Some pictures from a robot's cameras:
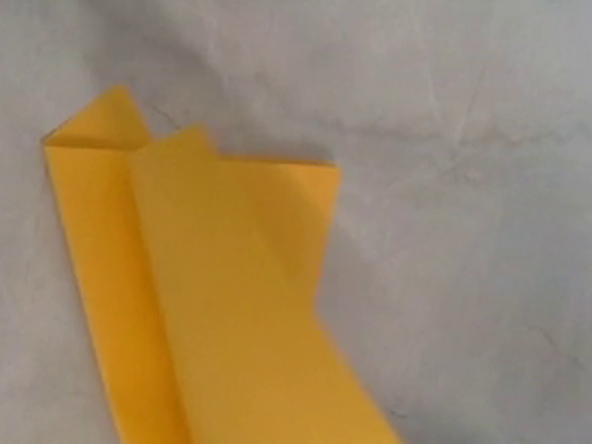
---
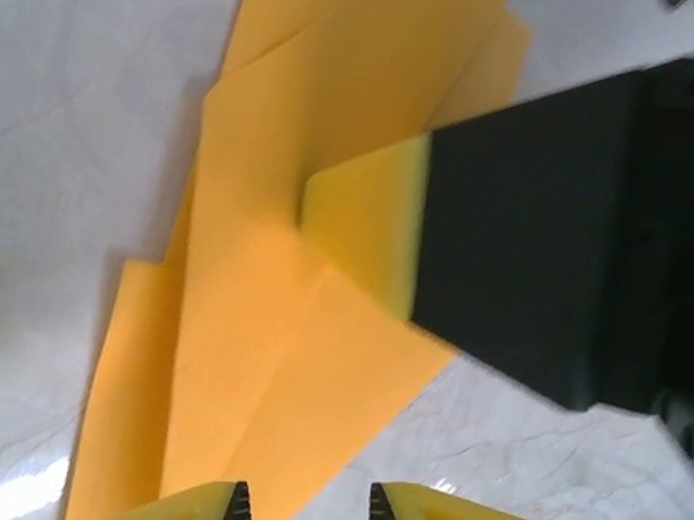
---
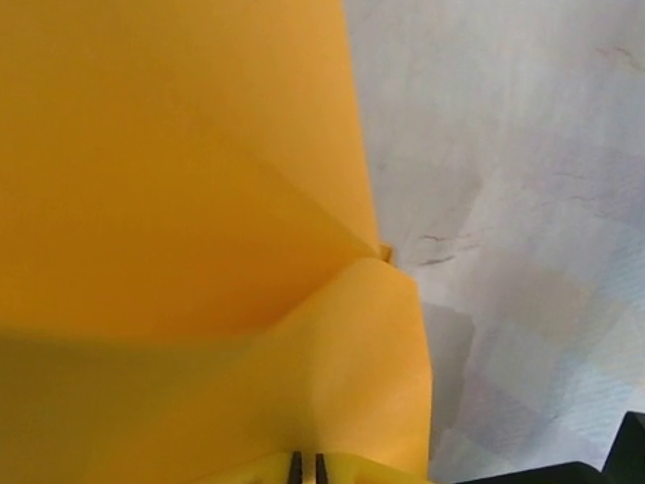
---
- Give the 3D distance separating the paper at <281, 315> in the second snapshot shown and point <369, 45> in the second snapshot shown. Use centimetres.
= 6.8
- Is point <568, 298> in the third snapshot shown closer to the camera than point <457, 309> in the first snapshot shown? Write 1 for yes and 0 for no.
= 1
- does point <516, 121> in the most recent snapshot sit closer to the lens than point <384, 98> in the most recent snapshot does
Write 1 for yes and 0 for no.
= 0
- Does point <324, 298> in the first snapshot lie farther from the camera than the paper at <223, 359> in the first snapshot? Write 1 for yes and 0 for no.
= 1
